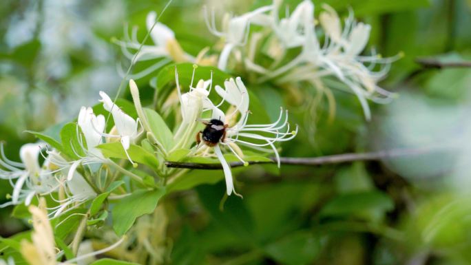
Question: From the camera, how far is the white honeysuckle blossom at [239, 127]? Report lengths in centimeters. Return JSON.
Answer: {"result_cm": 37.5}

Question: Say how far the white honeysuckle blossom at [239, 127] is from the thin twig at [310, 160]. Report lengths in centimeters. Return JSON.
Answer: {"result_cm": 6.2}

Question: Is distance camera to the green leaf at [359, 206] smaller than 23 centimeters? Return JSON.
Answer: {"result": false}

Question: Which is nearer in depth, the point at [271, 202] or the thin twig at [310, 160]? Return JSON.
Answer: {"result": "thin twig at [310, 160]"}

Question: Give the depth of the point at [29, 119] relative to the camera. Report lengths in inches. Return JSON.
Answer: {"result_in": 23.3}

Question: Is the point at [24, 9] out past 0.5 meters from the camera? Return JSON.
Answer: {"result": true}

